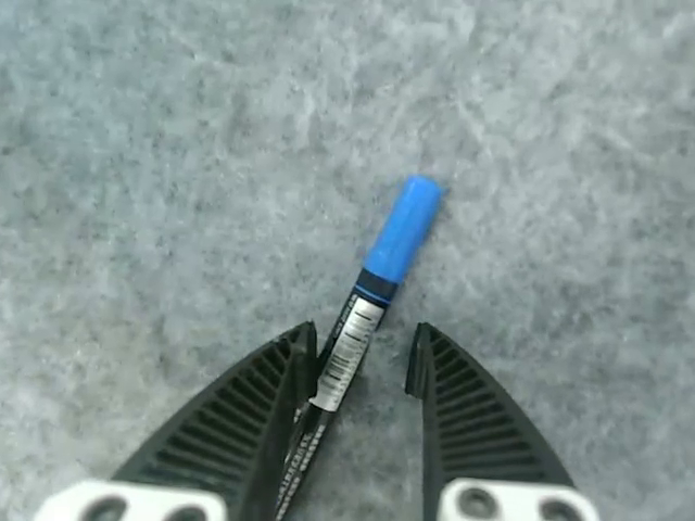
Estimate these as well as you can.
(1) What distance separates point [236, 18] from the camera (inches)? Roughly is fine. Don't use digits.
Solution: Five inches.
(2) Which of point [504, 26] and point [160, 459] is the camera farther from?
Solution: Point [504, 26].
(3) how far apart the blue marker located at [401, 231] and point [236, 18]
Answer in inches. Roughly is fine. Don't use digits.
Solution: Three inches.
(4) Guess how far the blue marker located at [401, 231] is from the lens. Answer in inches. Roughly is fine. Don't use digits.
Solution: Four inches.
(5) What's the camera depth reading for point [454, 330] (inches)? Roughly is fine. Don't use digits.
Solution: Five inches.
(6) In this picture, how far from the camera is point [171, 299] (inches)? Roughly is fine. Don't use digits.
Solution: Five inches.
